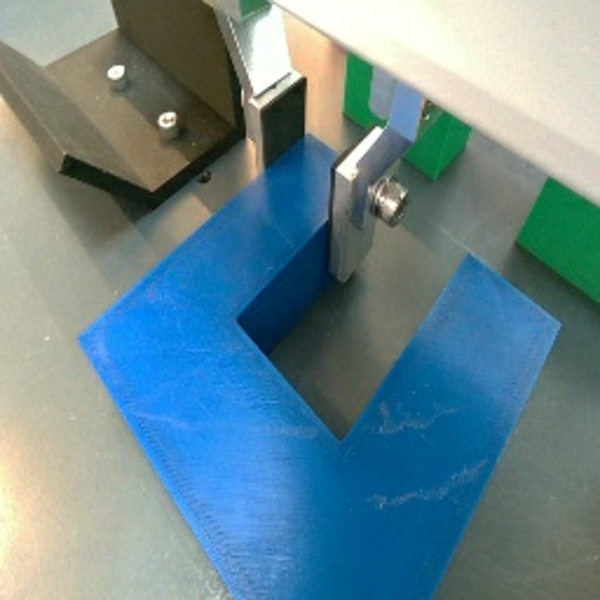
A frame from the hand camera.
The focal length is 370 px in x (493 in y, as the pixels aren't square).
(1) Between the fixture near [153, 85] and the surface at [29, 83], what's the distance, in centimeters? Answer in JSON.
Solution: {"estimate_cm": 5.9}
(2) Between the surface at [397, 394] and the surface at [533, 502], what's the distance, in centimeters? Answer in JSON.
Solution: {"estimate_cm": 5.7}
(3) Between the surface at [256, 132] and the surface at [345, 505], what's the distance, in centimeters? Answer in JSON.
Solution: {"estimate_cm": 9.7}
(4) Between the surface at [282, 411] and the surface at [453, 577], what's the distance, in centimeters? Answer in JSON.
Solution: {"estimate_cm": 6.2}
